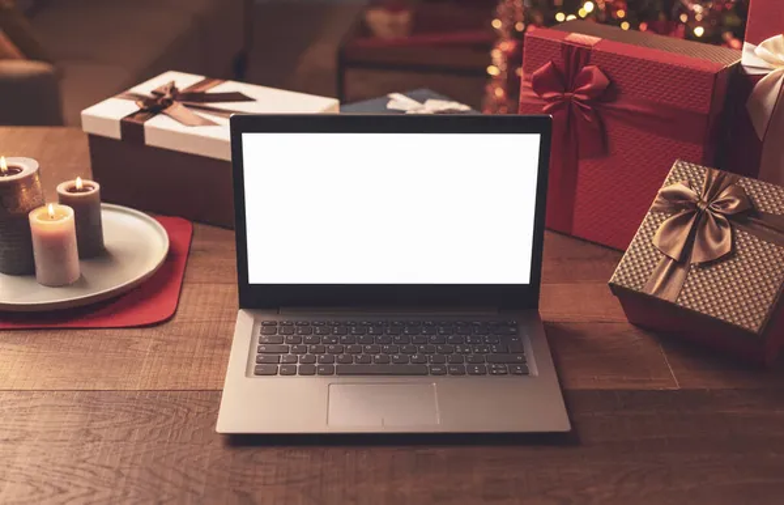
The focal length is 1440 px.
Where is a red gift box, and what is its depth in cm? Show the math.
Pixel: (621, 118)
Edge pixels: (569, 233), (657, 37)
Apparent size = √((657 − 569)² + (233 − 37)²) = 215 px
Real size ≈ 24.7 cm
Depth = focal length × real size / apparent size = 1440 × 24.7 / 215 = 165.4 cm
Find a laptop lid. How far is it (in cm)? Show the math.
Pixel: (388, 209)
Edge pixels: (237, 209), (542, 209)
Apparent size = 542 − 237 = 305 px
Real size ≈ 31.8 cm
Depth = focal length × real size / apparent size = 1440 × 31.8 / 305 = 150.1 cm
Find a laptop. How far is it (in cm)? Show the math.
Pixel: (390, 275)
Edge pixels: (384, 115), (397, 432)
Apparent size = √((397 − 384)² + (432 − 115)²) = 317 px
Real size ≈ 32.7 cm
Depth = focal length × real size / apparent size = 1440 × 32.7 / 317 = 148.5 cm
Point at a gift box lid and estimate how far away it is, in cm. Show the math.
Pixel: (196, 135)
Edge pixels: (84, 124), (337, 104)
Apparent size = √((337 − 84)² + (124 − 104)²) = 254 px
Real size ≈ 31.3 cm
Depth = focal length × real size / apparent size = 1440 × 31.3 / 254 = 177.4 cm
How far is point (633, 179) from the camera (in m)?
1.669
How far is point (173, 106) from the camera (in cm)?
179.8
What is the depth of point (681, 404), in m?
1.439
